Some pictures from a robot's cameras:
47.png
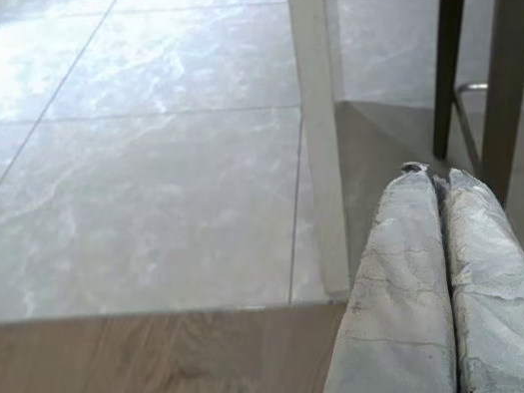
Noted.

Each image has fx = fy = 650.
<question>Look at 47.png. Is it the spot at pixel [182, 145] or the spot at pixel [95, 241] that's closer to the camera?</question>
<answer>the spot at pixel [95, 241]</answer>
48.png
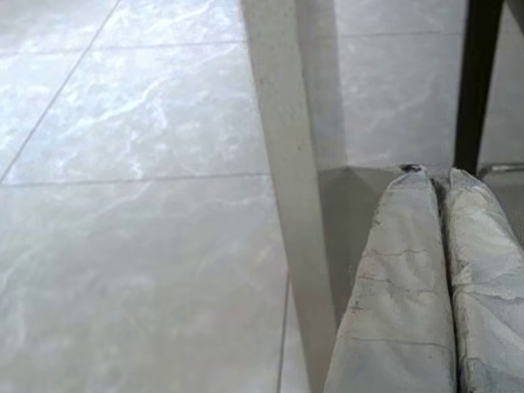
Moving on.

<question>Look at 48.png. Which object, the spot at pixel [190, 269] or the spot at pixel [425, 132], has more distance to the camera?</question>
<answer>the spot at pixel [425, 132]</answer>
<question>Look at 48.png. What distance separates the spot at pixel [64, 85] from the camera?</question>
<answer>1.73 m</answer>
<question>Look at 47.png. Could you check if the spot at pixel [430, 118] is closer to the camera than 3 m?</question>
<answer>yes</answer>
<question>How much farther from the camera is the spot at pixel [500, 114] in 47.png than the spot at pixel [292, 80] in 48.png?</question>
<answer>0.21 m</answer>
